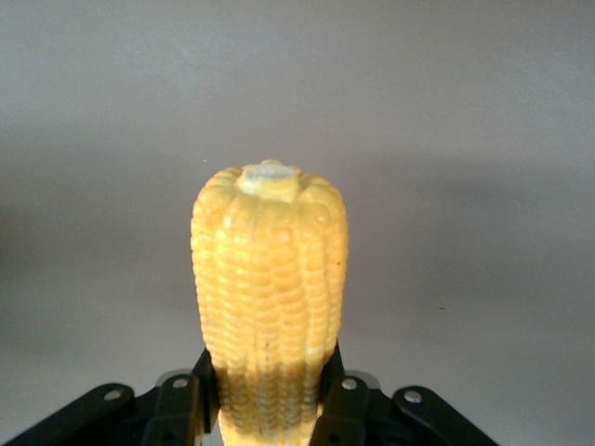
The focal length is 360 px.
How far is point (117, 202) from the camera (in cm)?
35.8
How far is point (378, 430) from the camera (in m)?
0.10
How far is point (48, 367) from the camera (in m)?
0.43
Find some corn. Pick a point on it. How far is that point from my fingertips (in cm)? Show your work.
Where the fingertips would meet: pixel (276, 355), depth ≈ 16.4 cm
Corn: pixel (270, 241), depth ≈ 9.4 cm
Forward = object depth − fingertip depth = 9.4 − 16.4 = -7.0 cm
Right of the fingertips ≈ 0.3 cm
Down from the fingertips ≈ -5.5 cm
Straight-line distance = √(forward² + right² + down²) = √((-7.0)² + 0.3² + (-5.5)²) = 8.9 cm
